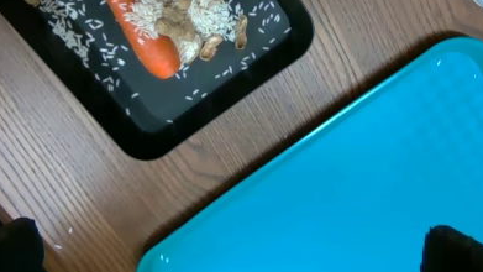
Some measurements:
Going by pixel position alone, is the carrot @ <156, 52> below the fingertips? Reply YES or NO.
NO.
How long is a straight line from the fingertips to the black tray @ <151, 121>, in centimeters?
I'd put it at 28.1 centimeters.
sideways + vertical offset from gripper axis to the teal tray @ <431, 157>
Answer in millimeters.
To center the teal tray @ <431, 157> on the tool axis, the gripper moves 198 millimeters to the right and 156 millimeters down.
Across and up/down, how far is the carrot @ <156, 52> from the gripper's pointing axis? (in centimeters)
The in-plane displacement from the gripper axis to the carrot @ <156, 52> amounts to 6.2 centimeters to the left and 3.7 centimeters down.
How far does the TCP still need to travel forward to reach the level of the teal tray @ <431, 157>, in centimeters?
It's 26.2 centimeters.
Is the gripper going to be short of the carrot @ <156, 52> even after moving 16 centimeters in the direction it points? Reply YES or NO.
YES
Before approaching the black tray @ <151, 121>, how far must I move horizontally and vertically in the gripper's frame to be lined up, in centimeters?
Go 7.5 centimeters to the left and 10.8 centimeters down.
